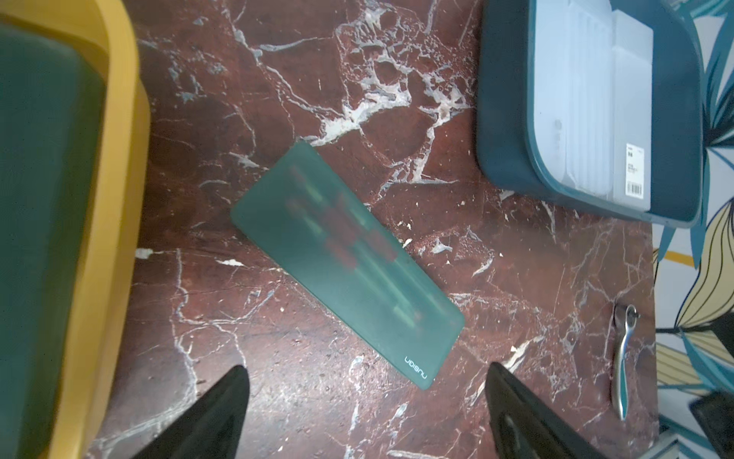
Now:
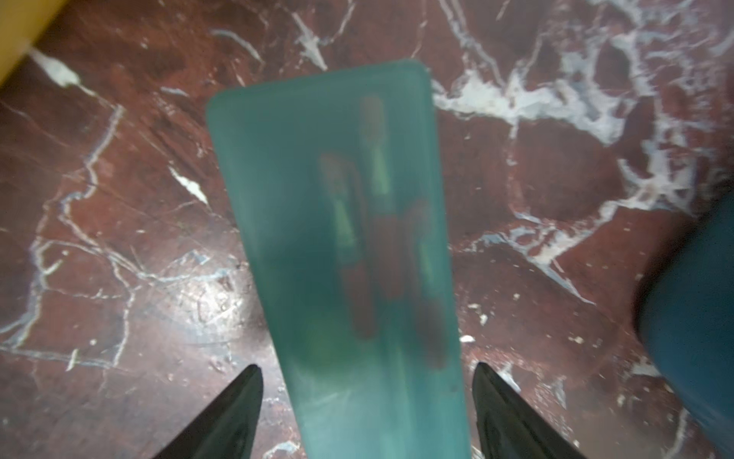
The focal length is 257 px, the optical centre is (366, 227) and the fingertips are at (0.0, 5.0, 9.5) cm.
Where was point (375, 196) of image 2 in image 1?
[318, 204]
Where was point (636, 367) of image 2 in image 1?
[501, 196]
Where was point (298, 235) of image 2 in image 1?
[297, 243]
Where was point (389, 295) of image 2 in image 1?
[351, 241]
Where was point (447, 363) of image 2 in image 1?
[397, 252]
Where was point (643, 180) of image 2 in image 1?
[437, 108]
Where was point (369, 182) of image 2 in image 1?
[312, 200]
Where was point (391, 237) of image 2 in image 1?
[336, 216]
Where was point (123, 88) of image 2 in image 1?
[174, 239]
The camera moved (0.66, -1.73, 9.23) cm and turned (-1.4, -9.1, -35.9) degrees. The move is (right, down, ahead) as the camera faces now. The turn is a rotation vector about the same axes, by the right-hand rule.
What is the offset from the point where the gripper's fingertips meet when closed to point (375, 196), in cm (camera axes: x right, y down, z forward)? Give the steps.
Match in image 1: (318, 204)
Lens distortion: small
Corrected for the turn = (318, 204) rotated by (1.4, 9.1, 35.9) degrees = (381, 187)
Disparity in y = 187 - 196 = -9 px, too small to triangulate
Estimated depth ≈ 8.9 cm
Right of the camera = (x - centre x) · depth / focal length = (375 - 366) · 8.9 / 257 = 0.3 cm
Down from the camera = (y - centre y) · depth / focal length = (196 - 227) · 8.9 / 257 = -1.1 cm
Offset = (right, down, depth) - fingertips = (0.3, -1.1, 8.9) - (0.0, 5.0, 9.5) = (0.3, -6.1, -0.6) cm
If I closed now, would that point be between the fingertips? no
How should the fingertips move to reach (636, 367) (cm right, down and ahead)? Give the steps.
Match in image 1: (501, 196)
Lens distortion: small
Corrected for the turn = (501, 196) rotated by (1.4, 9.1, 35.9) degrees = (549, 294)
Disparity in x = 549 - 636 = -87 px
Pixels from centre = 549 - 366 = 183 px
Depth = (focal length · move right - pixels from centre · move ahead) / disparity = (257 · 0.66 - 183 · 9.23) / (-87) = (169.62 - 1689.09) / (-87) = -1519.47 / (-87) = 17.5 cm
Right of the camera ≈ 18.4 cm
Down from the camera ≈ 8.9 cm
Offset = (right, down, depth) - fingertips = (18.4, 8.9, 17.5) - (0.0, 5.0, 9.5) = (18.4, 3.9, 8.0) cm
If I closed now, would that point be between the fingertips? no
